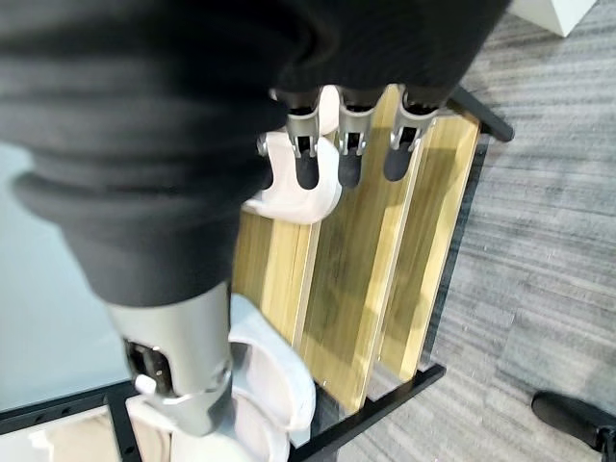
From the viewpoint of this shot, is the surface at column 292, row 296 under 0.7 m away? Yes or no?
Yes.
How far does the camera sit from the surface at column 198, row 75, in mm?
42
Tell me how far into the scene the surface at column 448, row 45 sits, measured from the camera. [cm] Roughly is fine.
6
